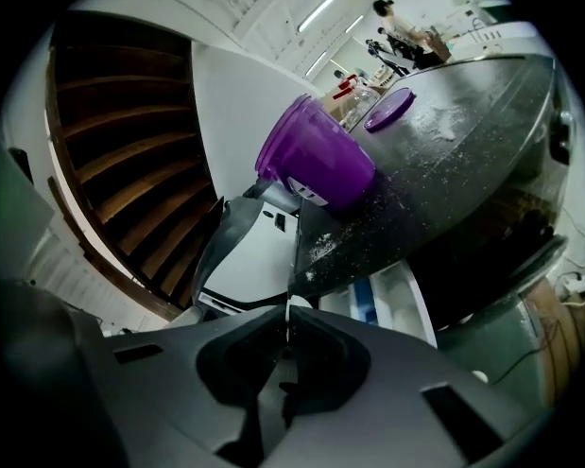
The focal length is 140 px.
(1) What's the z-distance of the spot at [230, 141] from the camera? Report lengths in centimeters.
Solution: roughly 123.1 cm
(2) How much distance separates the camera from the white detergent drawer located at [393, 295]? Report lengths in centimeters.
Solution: roughly 16.5 cm
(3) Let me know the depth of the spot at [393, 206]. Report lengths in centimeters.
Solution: roughly 14.7 cm
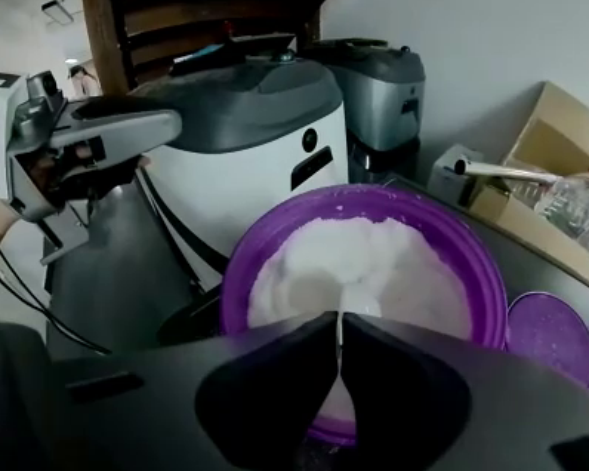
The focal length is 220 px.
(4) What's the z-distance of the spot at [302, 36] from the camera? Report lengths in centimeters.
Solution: roughly 130.4 cm
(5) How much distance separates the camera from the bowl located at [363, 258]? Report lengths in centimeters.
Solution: roughly 17.5 cm
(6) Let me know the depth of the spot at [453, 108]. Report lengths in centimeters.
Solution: roughly 86.2 cm
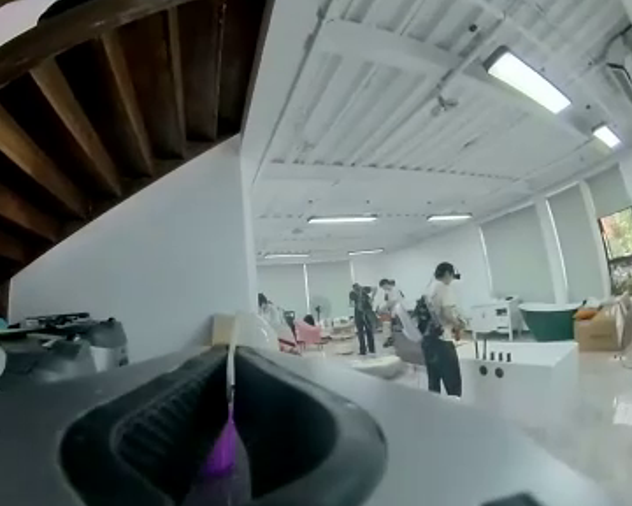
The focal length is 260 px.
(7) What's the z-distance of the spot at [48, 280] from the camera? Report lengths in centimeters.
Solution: roughly 117.9 cm
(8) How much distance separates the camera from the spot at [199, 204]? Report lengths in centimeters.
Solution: roughly 171.5 cm
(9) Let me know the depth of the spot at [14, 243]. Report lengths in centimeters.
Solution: roughly 94.3 cm
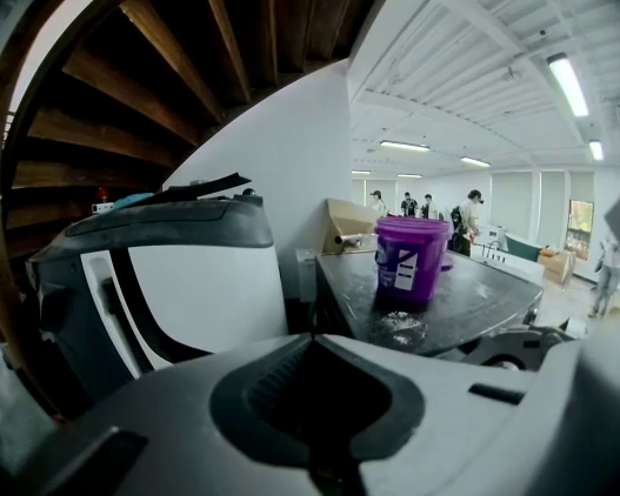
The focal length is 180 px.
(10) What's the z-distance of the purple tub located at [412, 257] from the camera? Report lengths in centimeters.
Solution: roughly 30.7 cm
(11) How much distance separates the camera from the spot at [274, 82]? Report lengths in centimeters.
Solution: roughly 109.1 cm
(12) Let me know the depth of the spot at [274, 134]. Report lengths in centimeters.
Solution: roughly 130.9 cm
